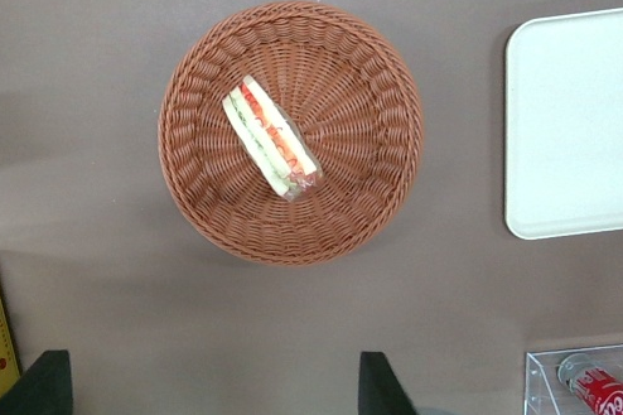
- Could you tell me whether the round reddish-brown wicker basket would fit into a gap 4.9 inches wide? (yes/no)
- no
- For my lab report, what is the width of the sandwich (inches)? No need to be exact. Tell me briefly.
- The sandwich: about 2 inches.
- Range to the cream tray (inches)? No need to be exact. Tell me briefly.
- Depth: 23 inches.
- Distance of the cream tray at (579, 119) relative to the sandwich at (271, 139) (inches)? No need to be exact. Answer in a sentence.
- The distance is about 15 inches.
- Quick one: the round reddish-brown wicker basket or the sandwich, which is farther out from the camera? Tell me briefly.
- The round reddish-brown wicker basket, by depth.
